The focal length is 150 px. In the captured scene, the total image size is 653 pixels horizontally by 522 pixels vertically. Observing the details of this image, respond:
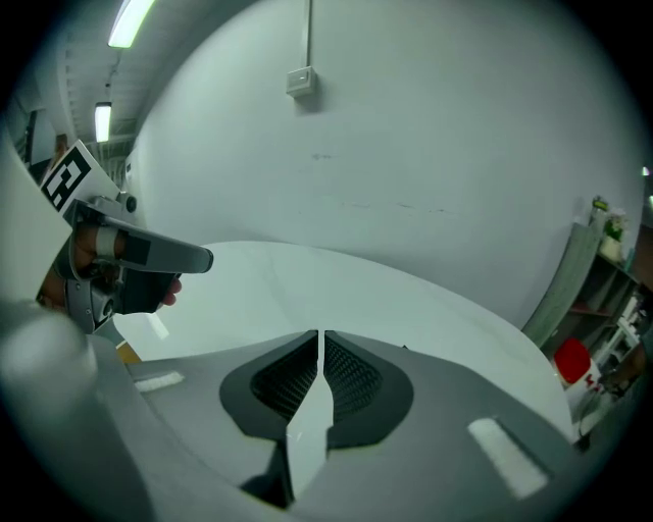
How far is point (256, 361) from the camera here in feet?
0.207

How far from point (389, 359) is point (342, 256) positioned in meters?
0.444

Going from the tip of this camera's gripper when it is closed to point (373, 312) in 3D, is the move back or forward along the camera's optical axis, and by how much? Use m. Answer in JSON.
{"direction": "forward", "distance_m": 0.173}

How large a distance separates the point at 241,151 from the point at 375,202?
588 mm

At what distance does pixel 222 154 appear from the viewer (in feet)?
1.878

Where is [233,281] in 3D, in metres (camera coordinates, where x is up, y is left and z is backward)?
(-0.064, 0.234, -0.362)

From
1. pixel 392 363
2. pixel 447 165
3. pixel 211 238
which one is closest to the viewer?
pixel 392 363

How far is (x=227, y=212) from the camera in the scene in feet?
2.288

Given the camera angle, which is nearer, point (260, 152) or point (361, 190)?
point (361, 190)

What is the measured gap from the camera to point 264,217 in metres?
0.611

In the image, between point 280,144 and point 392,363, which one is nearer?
point 392,363

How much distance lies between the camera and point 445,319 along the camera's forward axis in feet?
0.817

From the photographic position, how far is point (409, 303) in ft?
0.983

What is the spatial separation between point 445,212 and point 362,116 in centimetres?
36.1

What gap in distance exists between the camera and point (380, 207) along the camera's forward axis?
43.3cm

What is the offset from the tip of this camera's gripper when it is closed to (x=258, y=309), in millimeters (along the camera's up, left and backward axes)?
(-50, 121, -174)

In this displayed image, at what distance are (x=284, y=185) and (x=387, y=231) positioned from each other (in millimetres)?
392

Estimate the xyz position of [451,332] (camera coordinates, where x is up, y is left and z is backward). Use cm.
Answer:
(-14.0, -23.4, -21.8)

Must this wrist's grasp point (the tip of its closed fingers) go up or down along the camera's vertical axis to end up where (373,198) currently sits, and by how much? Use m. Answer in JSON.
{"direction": "up", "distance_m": 0.227}

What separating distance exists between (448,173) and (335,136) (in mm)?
342

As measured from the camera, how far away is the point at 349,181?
43.7 centimetres

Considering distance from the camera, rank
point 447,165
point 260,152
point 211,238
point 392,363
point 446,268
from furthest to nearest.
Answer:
point 211,238 → point 260,152 → point 446,268 → point 447,165 → point 392,363

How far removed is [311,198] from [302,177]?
7.7 centimetres

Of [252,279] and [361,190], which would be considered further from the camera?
[361,190]

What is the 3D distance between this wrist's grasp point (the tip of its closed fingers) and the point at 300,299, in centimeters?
21.5

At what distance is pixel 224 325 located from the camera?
0.767ft

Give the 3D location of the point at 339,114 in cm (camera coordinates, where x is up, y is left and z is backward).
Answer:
(42.5, -4.6, -36.2)
